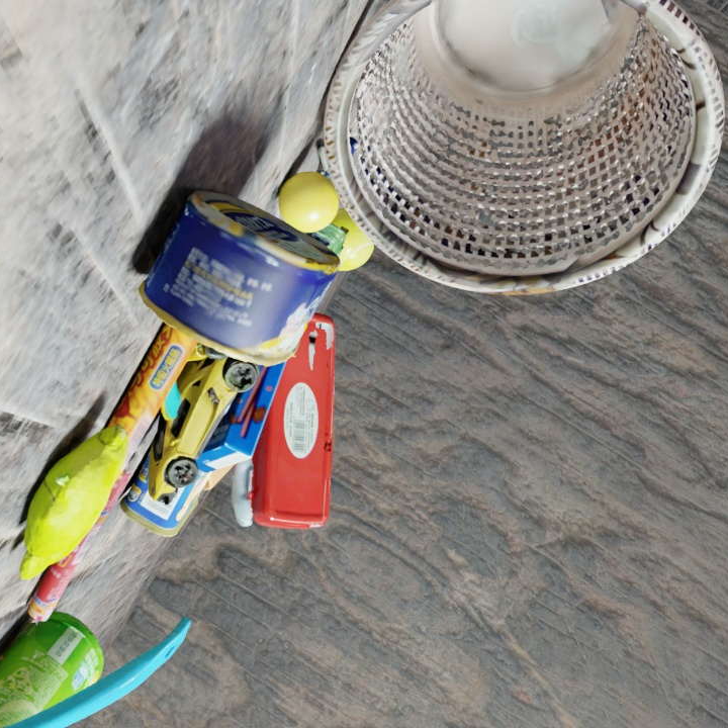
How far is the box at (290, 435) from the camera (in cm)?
86.2
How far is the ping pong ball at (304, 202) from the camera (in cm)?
61.7
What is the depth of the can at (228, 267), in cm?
42.8
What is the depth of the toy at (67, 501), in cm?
49.4
